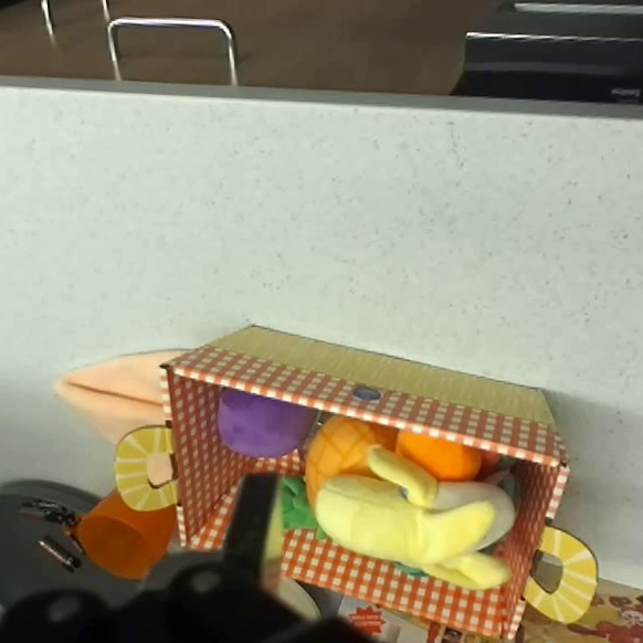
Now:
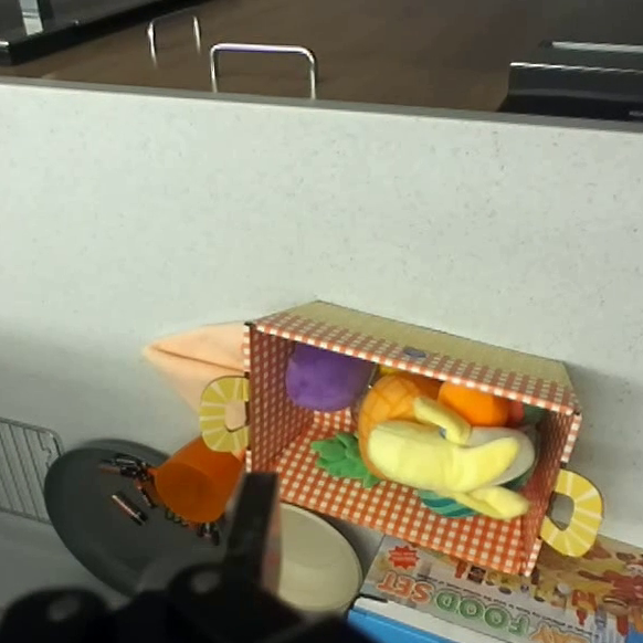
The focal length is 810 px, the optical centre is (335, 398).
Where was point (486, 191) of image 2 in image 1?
[443, 194]
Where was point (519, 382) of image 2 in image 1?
[493, 426]
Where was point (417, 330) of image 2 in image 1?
[369, 359]
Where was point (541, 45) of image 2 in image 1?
[502, 9]
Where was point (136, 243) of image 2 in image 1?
[33, 264]
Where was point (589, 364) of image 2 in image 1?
[572, 390]
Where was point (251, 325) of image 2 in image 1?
[168, 367]
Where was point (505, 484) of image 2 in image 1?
[480, 550]
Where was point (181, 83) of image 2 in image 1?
[73, 70]
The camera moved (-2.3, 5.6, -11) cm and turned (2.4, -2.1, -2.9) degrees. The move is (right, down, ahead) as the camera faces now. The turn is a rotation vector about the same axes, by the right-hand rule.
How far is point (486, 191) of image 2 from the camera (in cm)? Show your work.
Same point in image 1: (443, 194)
Lens distortion: small
With the camera's turn undone = (443, 194) rotated by (-2.4, 2.1, 2.9) degrees = (482, 235)
Disparity in y = 235 - 191 = 44 px
Pixels from centre = 235 - 398 = -163 px
Depth = (focal length × move down - pixels from centre × move ahead) / disparity = (810 × 5.6 - (-163) × (-11)) / 44 = (4536 - 1793) / 44 = 2743 / 44 = 62.3 cm
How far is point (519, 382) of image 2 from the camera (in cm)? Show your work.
Same point in image 1: (493, 426)
Lens distortion: small
With the camera's turn undone = (493, 426) rotated by (-2.4, 2.1, 2.9) degrees = (522, 469)
Disparity in y = 469 - 382 = 87 px
Pixels from centre = 469 - 398 = 71 px
Depth = (focal length × move down - pixels from centre × move ahead) / disparity = (810 × 5.6 - 71 × (-11)) / 87 = (4536 - (-781)) / 87 = 5317 / 87 = 61.1 cm
